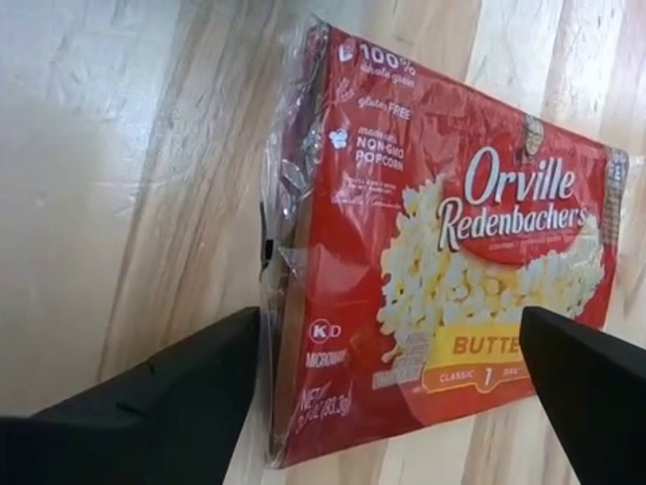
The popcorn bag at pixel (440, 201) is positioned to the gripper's right.
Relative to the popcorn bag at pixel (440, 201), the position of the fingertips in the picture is lower.
